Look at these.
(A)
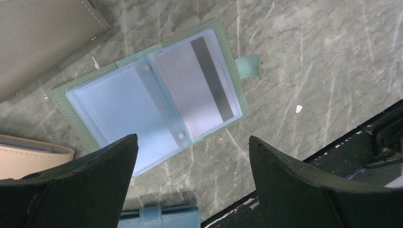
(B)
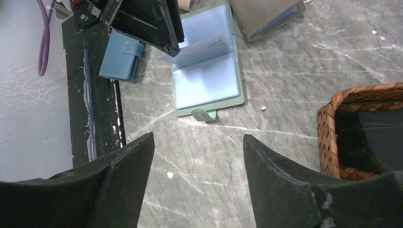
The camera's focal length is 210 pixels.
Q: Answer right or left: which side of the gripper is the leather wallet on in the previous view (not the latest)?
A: left
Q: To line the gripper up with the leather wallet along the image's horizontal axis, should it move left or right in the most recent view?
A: right
